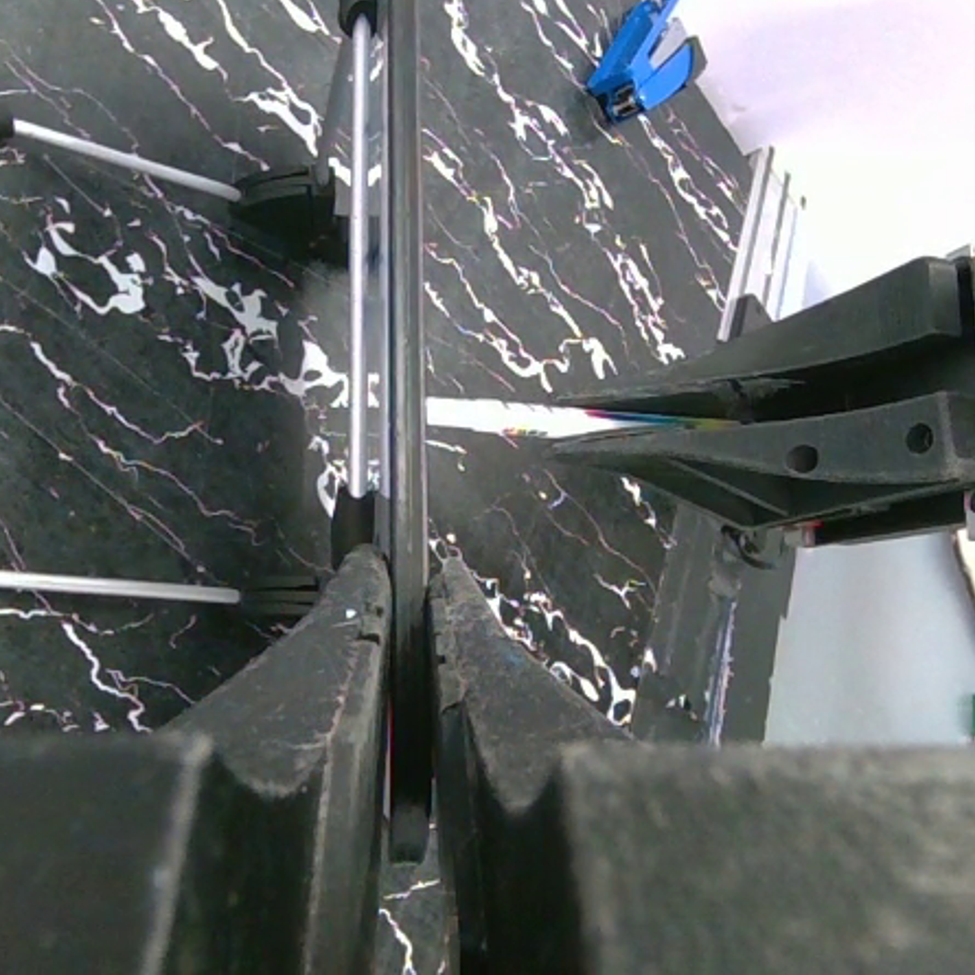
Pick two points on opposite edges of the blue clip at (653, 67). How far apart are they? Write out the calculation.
Real span ≈ 6.1 cm
Opposite edges: (623, 22), (672, 94)
Span in pixels = √((672 - 623)² + (94 - 22)²) = 87 px
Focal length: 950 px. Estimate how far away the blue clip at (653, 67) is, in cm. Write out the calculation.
Distance = focal length · real span / span in pixels = 950 · 6.1 / 87 = 66.6 cm
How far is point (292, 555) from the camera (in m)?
0.352
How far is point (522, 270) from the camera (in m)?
0.504
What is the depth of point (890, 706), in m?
0.710
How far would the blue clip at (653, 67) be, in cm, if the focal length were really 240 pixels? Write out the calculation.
Distance = focal length · real span / span in pixels = 240 · 6.1 / 87 = 16.8 cm
